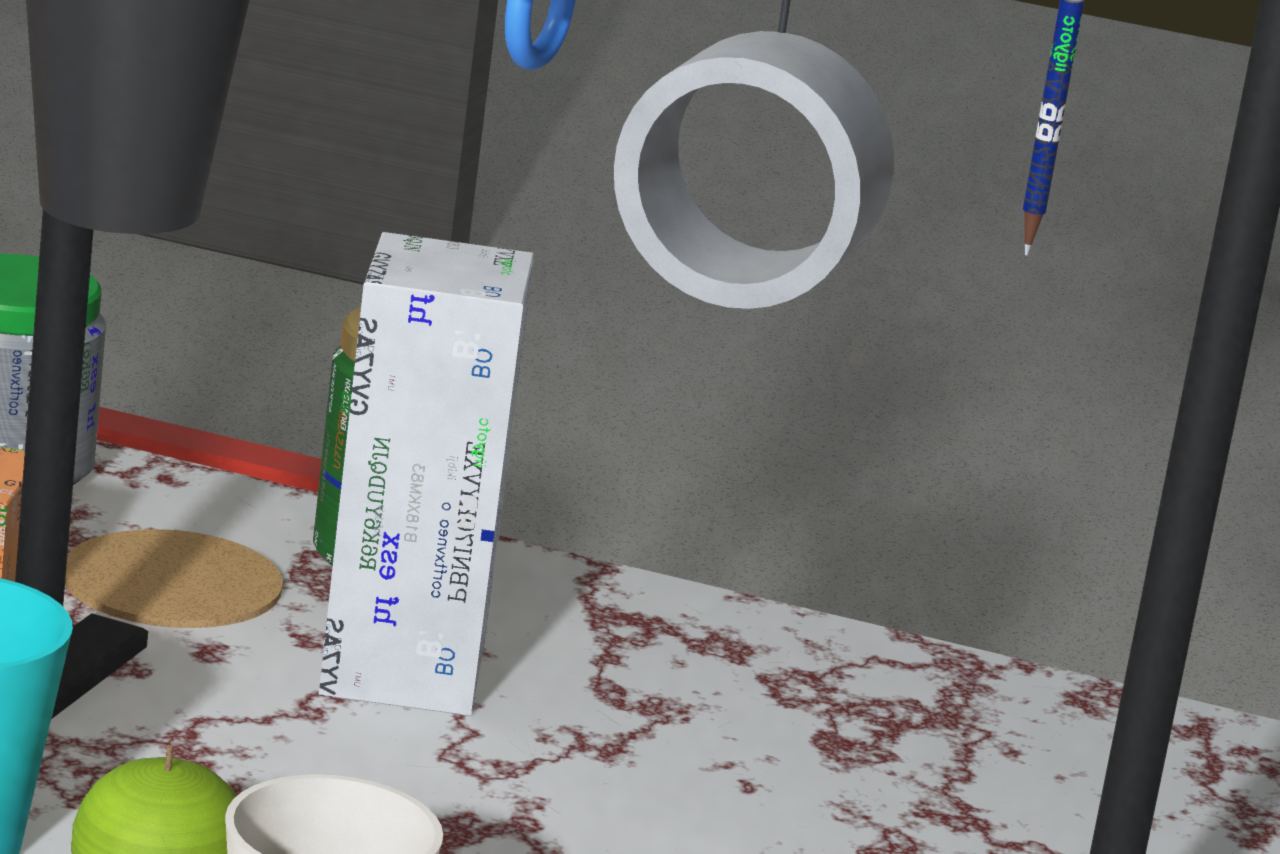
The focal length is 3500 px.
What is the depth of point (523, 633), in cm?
166.2
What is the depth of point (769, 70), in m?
1.27
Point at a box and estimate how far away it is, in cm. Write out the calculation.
Pixel: (424, 472)
Edges: (393, 704), (452, 242)
Span in the image = sqrt((452 - 393)^2 + (704 - 242)^2) = 466 px
Real span: about 20.8 cm
Distance from the camera = focal length * real span / span in the image = 3500 * 20.8 / 466 = 156.2 cm
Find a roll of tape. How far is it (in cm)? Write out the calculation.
Pixel: (676, 215)
Edges: (644, 256), (864, 80)
Span in the image = sqrt((864 - 644)^2 + (256 - 80)^2) = 282 px
Real span: about 10.5 cm
Distance from the camera = focal length * real span / span in the image = 3500 * 10.5 / 282 = 130.3 cm
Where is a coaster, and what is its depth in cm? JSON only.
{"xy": [172, 578], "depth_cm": 165.8}
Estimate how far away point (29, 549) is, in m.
1.49
